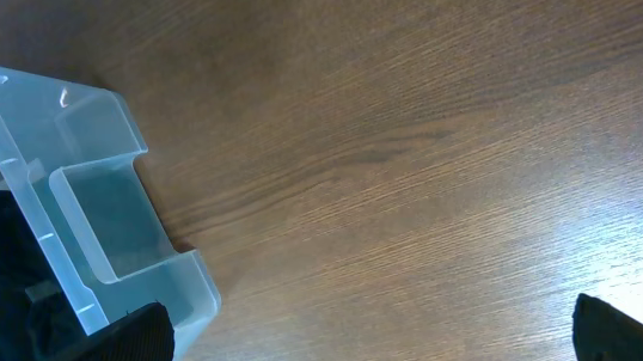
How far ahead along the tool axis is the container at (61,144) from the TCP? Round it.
About 23 centimeters.
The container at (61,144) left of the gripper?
Yes.
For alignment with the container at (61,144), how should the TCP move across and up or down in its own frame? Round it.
24 centimeters left, 3 centimeters down.
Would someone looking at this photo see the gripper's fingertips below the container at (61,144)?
Yes.
